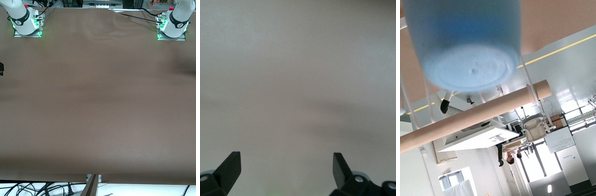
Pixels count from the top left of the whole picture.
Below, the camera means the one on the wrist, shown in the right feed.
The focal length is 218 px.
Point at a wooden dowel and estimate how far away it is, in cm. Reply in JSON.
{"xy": [437, 135], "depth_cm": 18.5}
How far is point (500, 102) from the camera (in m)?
0.177
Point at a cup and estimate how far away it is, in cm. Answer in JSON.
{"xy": [465, 39], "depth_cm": 12.7}
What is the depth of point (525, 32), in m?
0.421
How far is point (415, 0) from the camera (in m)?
0.132
